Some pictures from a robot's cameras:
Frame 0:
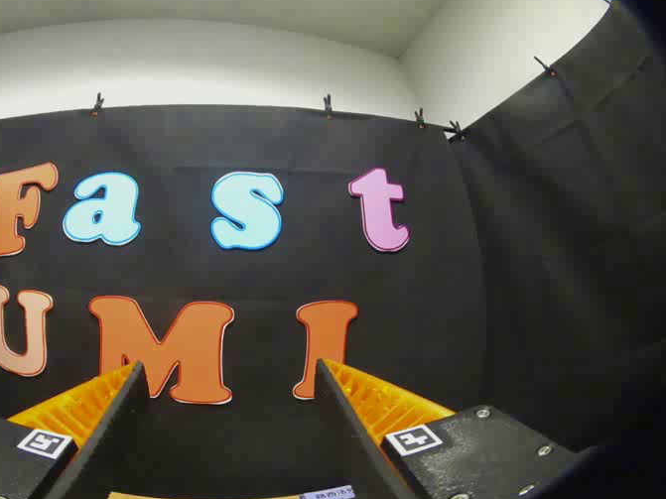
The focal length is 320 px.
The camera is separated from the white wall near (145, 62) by 144.9 cm.
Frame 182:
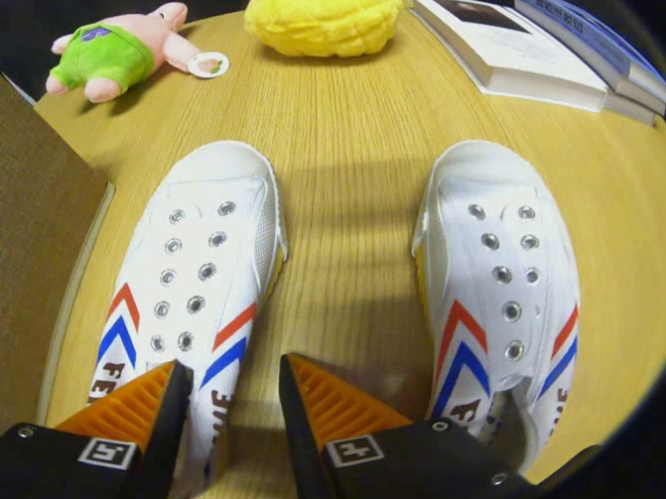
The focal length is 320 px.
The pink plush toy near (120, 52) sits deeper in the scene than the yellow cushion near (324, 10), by 4.3 cm.
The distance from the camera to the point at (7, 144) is 11.6 cm.
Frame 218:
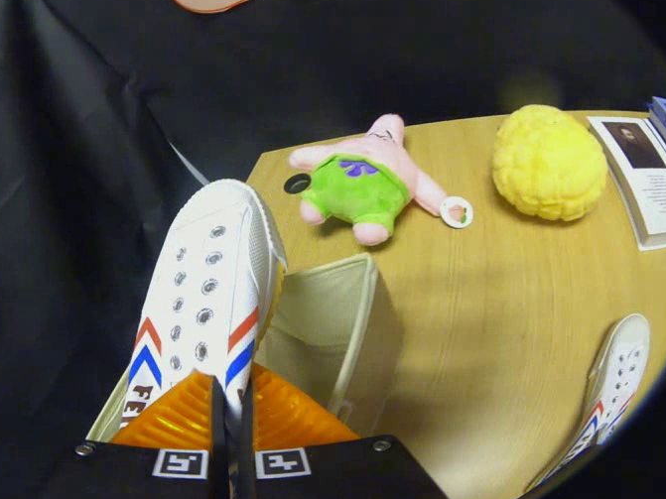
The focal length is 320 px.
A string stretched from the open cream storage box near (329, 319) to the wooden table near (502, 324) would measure 21.0 cm.
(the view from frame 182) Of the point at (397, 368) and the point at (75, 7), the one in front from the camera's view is the point at (397, 368).
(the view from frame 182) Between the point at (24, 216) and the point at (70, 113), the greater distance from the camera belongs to the point at (70, 113).
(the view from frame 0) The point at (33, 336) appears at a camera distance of 60.7 cm.
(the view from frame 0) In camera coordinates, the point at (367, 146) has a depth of 117.7 cm.
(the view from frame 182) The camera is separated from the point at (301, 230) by 18.9 cm.
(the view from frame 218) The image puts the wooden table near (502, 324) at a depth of 33.6 cm.
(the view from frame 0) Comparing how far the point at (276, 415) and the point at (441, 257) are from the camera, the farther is the point at (441, 257).
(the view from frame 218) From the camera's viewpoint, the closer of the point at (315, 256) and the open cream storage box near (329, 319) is the open cream storage box near (329, 319).
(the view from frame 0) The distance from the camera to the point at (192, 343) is 77.4 cm.
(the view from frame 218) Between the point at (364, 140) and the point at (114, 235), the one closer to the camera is the point at (364, 140).
